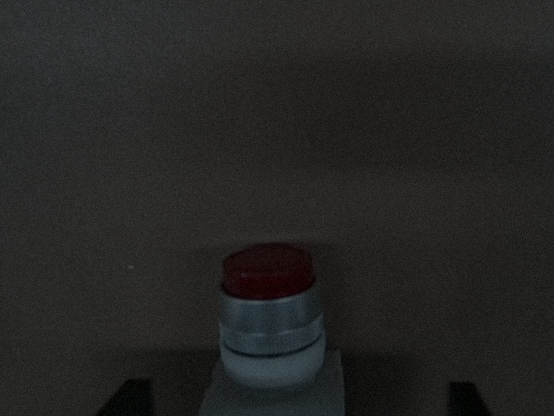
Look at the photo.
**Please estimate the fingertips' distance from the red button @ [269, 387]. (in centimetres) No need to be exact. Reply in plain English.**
From the end effector fingertips to the red button @ [269, 387] it is 4 cm.

